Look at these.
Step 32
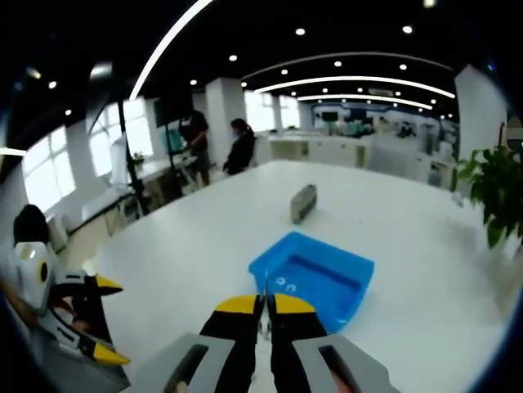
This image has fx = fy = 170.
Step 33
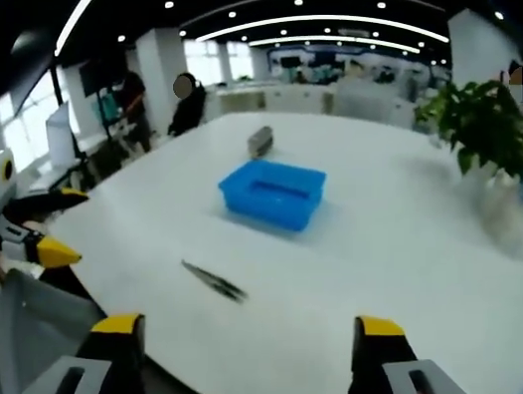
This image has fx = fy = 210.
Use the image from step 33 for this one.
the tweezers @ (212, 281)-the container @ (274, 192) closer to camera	The tweezers
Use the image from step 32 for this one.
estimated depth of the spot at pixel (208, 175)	2.57 metres
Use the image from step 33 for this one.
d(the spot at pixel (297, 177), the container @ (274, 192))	0.06 metres
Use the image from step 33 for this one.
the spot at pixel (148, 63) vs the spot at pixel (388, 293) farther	The spot at pixel (148, 63)
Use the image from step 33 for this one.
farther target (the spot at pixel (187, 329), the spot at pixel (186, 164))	The spot at pixel (186, 164)
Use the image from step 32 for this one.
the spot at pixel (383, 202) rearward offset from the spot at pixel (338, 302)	0.27 metres
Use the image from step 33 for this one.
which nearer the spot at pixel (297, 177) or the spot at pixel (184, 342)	The spot at pixel (184, 342)
